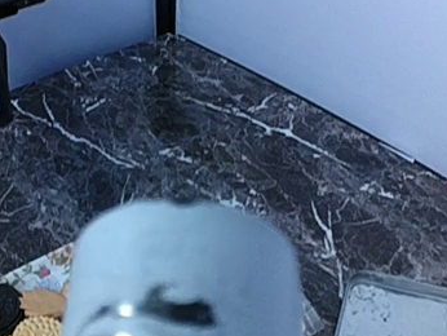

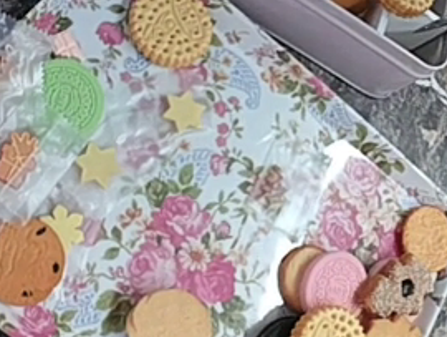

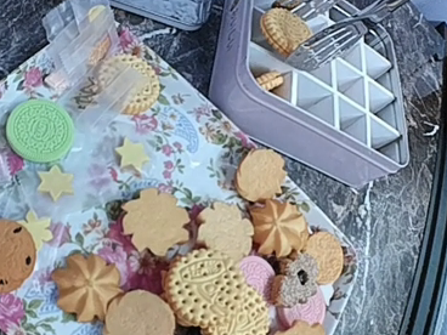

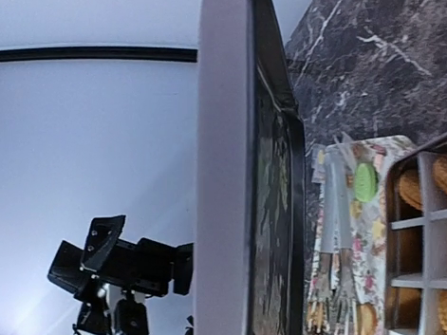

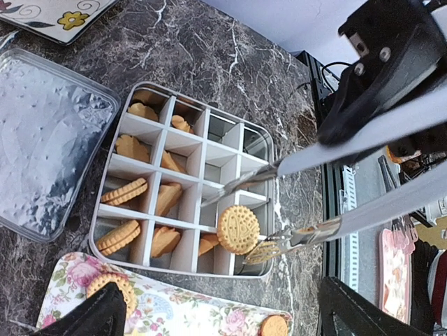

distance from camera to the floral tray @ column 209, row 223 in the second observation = 30.2cm
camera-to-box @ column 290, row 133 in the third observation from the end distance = 32.7cm
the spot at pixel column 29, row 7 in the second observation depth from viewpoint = 28.8cm
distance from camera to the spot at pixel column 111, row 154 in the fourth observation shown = 84.1cm
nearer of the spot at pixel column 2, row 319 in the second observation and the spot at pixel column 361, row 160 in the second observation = the spot at pixel column 2, row 319 in the second observation
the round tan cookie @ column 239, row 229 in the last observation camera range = 22.4cm
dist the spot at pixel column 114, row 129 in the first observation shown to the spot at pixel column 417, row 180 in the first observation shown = 40.6cm
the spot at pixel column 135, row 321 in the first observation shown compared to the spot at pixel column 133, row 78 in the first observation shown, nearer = the spot at pixel column 135, row 321 in the first observation shown
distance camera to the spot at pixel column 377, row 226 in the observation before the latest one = 31.9cm
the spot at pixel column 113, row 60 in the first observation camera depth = 72.7cm
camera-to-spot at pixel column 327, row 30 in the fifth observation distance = 52.8cm
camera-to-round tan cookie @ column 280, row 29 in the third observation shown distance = 31.3cm
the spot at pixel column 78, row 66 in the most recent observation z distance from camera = 25.7cm
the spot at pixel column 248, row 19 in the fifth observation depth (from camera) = 50.3cm
